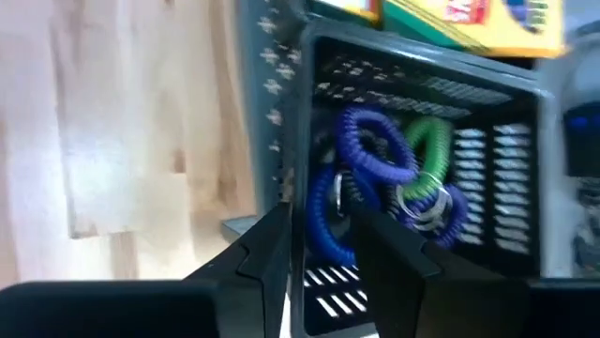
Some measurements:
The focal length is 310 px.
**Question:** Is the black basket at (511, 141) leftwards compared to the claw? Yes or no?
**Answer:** no

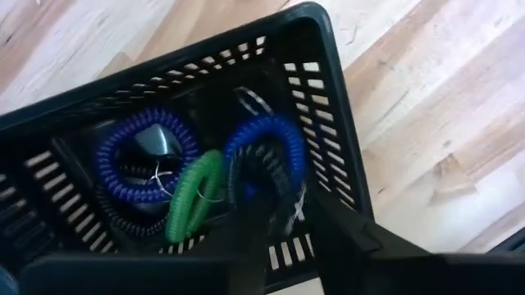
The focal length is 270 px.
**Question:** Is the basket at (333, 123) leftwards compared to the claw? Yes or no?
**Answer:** no

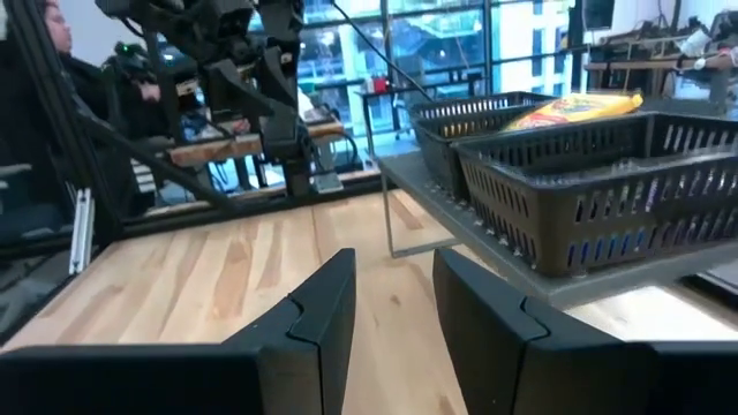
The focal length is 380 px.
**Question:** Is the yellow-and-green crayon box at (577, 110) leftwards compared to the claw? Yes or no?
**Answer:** no

